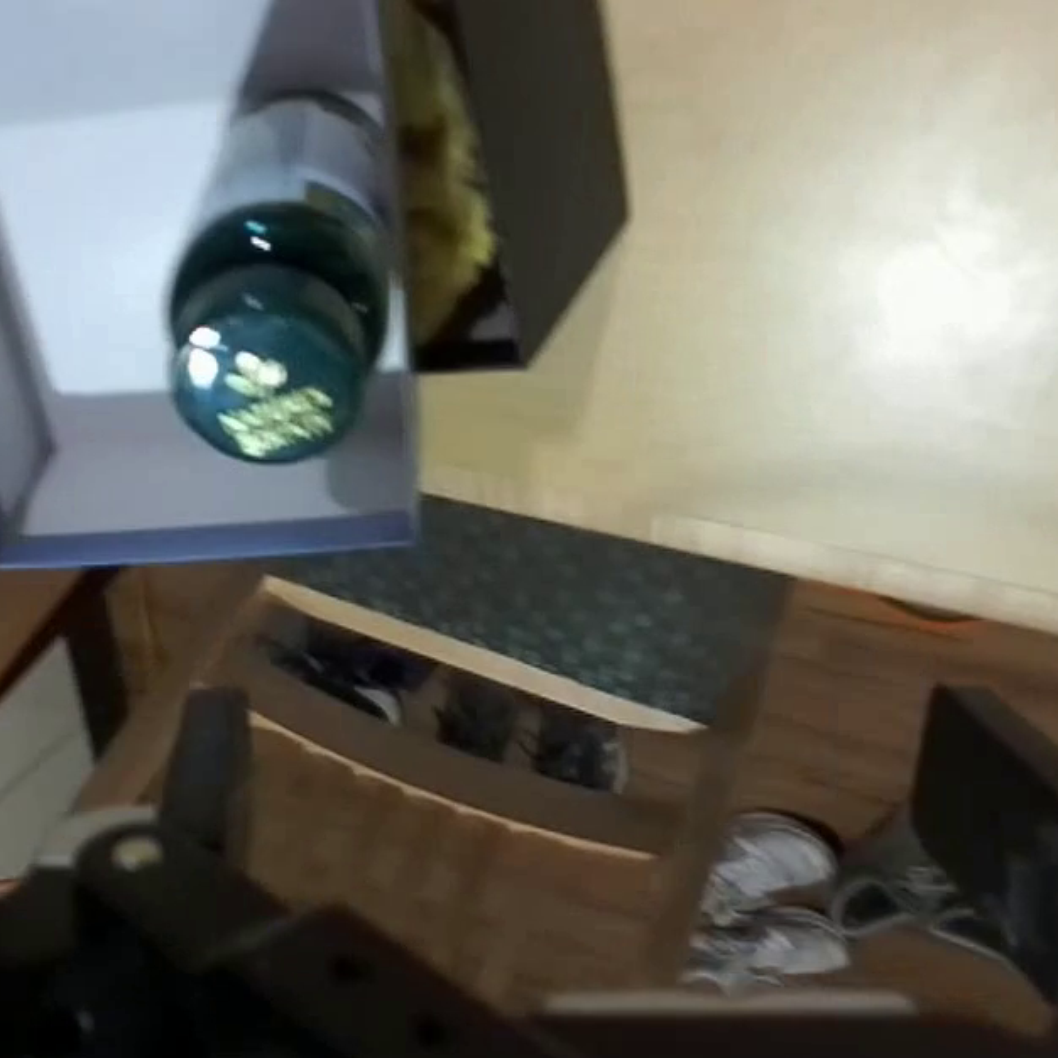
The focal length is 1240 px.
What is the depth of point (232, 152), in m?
0.286
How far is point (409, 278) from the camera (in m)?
0.355
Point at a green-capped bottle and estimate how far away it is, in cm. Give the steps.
Position in the image: (279, 284)
Edge pixels: (176, 273), (389, 283)
Size in the image = sqrt((389 - 176)^2 + (283 - 273)^2) = 213 px
True size ≈ 4.4 cm
Distance from the camera = focal length * true size / size in the image = 1240 * 4.4 / 213 = 25.6 cm
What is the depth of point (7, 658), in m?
0.751
